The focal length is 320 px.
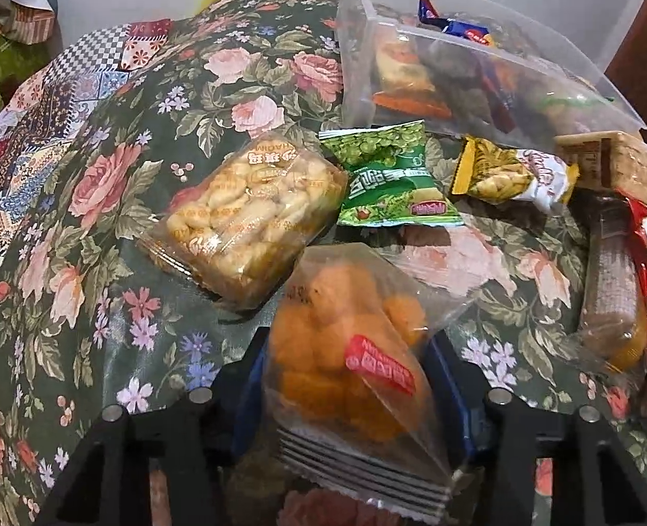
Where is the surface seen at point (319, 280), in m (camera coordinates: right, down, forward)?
(-0.001, 0.005, 0.093)

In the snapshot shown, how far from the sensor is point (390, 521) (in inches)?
3.09

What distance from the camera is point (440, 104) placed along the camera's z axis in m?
0.161

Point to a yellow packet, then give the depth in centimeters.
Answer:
[513,173], 13.9 centimeters

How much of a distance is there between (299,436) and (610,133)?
21.6 centimetres

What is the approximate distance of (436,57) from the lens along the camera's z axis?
130 millimetres

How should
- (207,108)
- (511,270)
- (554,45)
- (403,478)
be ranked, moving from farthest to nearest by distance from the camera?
(554,45), (207,108), (511,270), (403,478)

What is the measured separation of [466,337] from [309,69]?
0.667 feet

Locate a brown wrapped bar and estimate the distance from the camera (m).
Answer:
(611, 295), 0.106 m

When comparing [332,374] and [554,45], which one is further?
[554,45]

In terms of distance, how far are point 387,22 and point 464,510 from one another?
0.205 metres

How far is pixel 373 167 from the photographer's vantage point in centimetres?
14.5

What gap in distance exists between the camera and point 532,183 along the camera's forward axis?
0.442ft

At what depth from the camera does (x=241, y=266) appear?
10.9cm

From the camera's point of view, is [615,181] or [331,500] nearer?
[331,500]

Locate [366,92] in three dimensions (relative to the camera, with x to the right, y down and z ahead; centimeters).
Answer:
(2.2, -9.3, 15.5)

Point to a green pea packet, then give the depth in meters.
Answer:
(393, 181), 0.138 meters

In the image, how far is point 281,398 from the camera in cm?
8.8

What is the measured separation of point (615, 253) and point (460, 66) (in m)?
0.132

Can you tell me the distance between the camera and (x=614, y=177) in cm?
12.1
